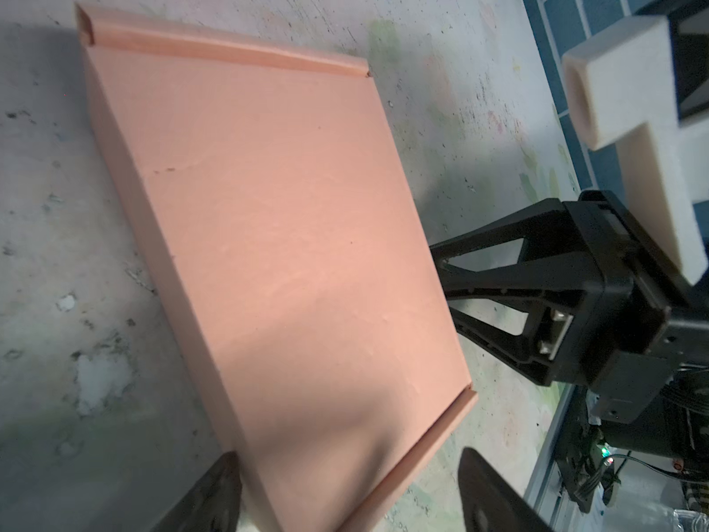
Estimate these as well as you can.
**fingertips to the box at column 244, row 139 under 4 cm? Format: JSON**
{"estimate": false}

